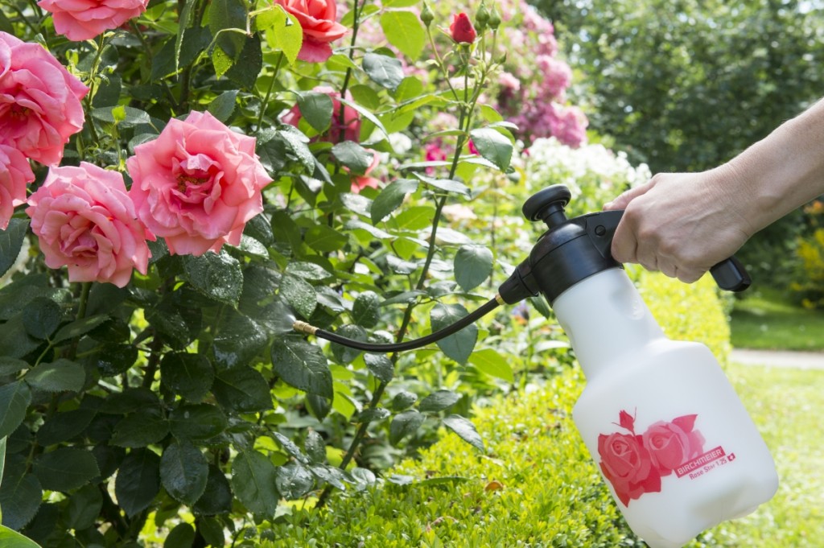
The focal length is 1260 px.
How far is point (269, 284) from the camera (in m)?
0.96
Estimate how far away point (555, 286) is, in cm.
81.5
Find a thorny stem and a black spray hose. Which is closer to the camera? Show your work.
Thorny stem: at (423, 272), depth: about 106.0 cm
Black spray hose: at (404, 344), depth: about 88.8 cm
Depths: 88.8 < 106.0
Closer to the camera: black spray hose
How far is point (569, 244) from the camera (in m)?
0.81
